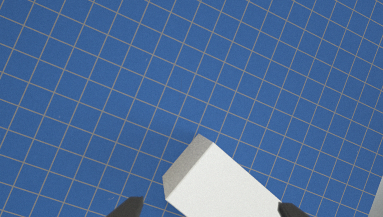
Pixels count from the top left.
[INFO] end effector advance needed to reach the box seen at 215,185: 5.9 centimetres
